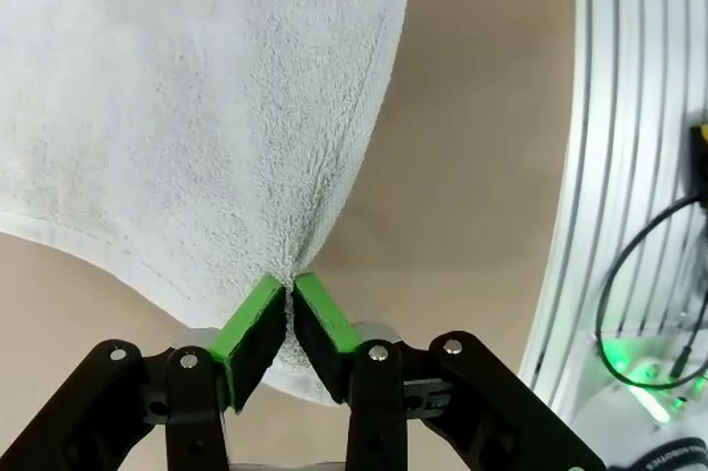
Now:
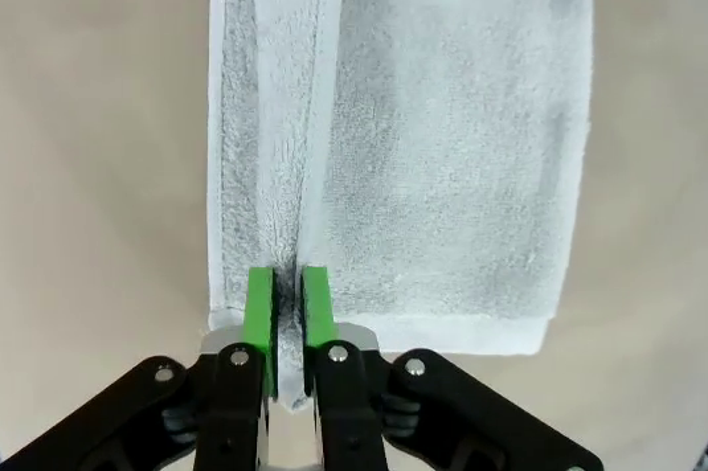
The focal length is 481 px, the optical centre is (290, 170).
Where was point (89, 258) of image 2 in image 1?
out of view
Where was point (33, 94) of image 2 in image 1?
out of view
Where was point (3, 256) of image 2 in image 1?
out of view
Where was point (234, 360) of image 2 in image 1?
on the gripper
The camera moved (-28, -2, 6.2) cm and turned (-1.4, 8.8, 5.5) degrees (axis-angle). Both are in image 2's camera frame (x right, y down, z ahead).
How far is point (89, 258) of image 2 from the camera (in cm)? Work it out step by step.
In image 1: out of view, so can't triangulate
Estimated depth ≈ 20.8 cm
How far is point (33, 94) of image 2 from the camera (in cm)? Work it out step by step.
In image 1: out of view, so can't triangulate
Estimated depth ≈ 19.0 cm
